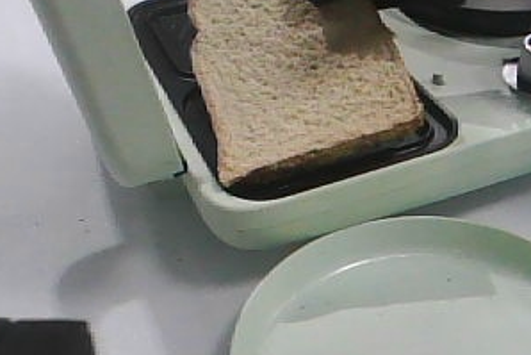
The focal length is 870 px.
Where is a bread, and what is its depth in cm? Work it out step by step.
Pixel: (305, 84)
Endpoints: (198, 82), (381, 21)
Size in pixels = sqrt((381 - 198)**2 + (82 - 21)**2) = 193 px
True size ~ 10.1 cm
Distance from the camera = focal length * true size / size in pixels = 870 * 10.1 / 193 = 45.5 cm
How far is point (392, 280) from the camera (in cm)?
45.9
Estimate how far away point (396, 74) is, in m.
0.450
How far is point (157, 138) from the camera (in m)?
0.375
